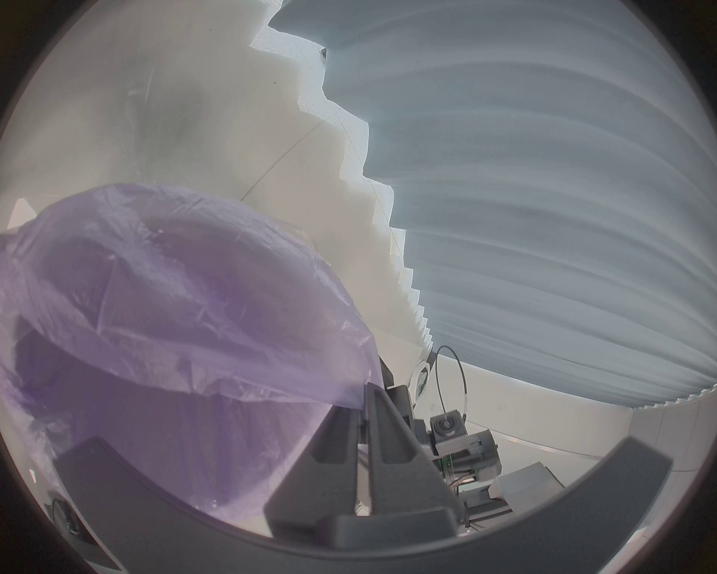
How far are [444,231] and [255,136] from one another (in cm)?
49.3

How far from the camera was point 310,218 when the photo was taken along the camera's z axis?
390mm

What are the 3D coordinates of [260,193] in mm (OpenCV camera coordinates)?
(-167, -159, 287)

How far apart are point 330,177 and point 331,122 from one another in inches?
5.11

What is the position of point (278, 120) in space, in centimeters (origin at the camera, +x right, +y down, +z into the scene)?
(-14.2, -29.7, 26.2)

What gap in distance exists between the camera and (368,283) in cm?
64.2

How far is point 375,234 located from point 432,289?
434 mm

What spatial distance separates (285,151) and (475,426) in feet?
7.748

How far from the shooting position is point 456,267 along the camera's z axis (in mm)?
635

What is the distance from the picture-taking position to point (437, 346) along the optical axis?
1753mm

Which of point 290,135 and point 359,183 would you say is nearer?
point 290,135

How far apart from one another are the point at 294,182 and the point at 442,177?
29.4 cm

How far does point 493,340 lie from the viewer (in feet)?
3.233

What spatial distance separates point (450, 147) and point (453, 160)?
3.0cm

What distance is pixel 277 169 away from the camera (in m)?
0.297

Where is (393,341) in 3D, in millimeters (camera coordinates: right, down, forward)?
(181, 282, 980)

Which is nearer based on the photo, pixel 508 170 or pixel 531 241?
pixel 508 170

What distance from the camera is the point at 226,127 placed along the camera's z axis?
20.2 centimetres

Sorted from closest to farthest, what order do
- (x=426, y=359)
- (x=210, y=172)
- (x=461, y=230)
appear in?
(x=210, y=172) → (x=461, y=230) → (x=426, y=359)

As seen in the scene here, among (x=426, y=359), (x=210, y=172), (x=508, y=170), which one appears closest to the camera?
(x=210, y=172)

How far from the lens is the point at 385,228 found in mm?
654

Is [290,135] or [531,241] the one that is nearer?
[290,135]

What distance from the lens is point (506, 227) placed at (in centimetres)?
40.5
